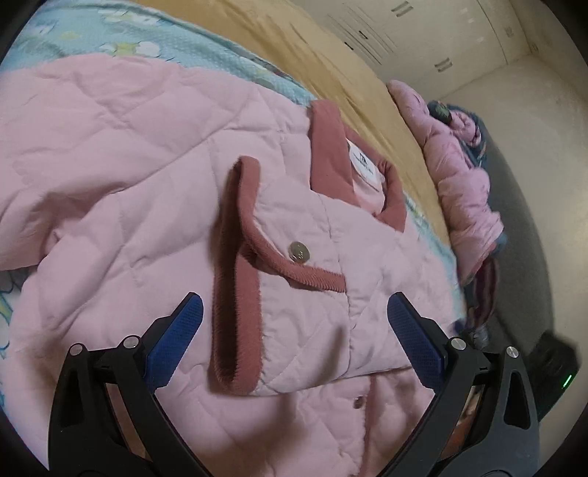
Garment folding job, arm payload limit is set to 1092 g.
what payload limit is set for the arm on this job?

The payload limit is 1092 g.

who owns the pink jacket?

Can't tell the owner from the photo.

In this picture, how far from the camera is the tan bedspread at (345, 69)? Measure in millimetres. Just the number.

626

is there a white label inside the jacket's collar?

yes, there is

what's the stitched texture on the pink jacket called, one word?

quilted

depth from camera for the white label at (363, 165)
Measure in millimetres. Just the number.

312

